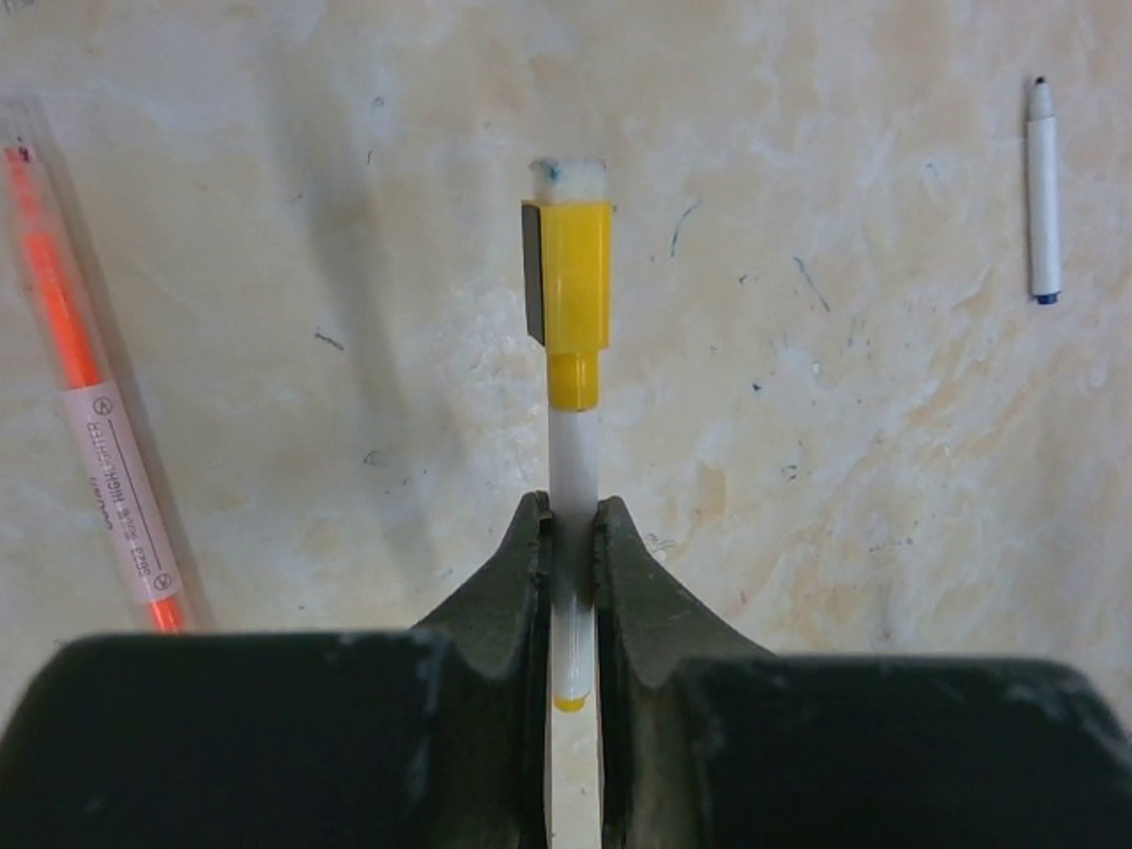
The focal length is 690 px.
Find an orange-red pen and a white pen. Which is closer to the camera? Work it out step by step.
Orange-red pen: at (92, 398), depth ≈ 13.9 cm
White pen: at (1044, 124), depth ≈ 25.4 cm
Compare the depths: 13.9 < 25.4
Closer: orange-red pen
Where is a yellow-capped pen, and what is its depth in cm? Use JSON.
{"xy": [568, 216], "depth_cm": 10.3}
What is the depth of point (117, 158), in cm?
13.8
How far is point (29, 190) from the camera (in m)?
0.131
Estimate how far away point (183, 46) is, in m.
0.139
